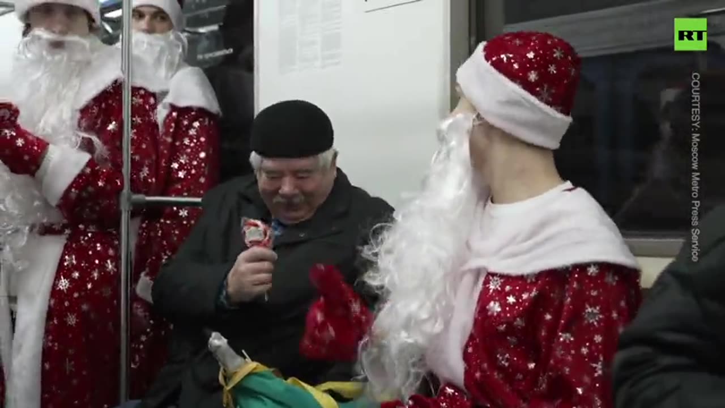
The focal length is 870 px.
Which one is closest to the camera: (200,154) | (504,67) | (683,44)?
(504,67)

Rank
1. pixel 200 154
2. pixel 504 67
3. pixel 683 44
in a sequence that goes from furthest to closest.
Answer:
pixel 200 154
pixel 683 44
pixel 504 67

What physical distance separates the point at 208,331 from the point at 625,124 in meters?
1.04

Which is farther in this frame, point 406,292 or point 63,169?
point 63,169

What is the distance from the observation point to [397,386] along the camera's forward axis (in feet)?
5.29

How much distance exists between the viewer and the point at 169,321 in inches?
86.4

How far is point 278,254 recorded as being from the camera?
1.96 metres

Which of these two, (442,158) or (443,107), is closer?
(442,158)

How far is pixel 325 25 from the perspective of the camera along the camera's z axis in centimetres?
257

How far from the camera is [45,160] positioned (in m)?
2.19

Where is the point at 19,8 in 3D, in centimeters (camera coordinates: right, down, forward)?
(-90, -51, 228)

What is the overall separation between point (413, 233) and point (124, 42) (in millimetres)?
1182

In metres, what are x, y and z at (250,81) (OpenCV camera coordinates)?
(-0.37, -0.40, 2.85)

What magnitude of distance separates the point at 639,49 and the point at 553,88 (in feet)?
1.70

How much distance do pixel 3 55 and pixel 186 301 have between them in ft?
4.16

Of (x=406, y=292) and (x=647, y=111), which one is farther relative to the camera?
(x=647, y=111)

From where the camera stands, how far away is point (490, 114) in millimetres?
1504

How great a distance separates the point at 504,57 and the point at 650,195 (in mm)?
602

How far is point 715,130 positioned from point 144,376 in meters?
1.69

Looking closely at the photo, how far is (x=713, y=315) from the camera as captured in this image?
2.91 feet

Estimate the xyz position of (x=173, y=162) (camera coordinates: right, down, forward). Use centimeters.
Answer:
(-57, -12, 262)

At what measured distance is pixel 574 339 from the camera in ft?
4.48

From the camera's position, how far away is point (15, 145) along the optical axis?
215cm
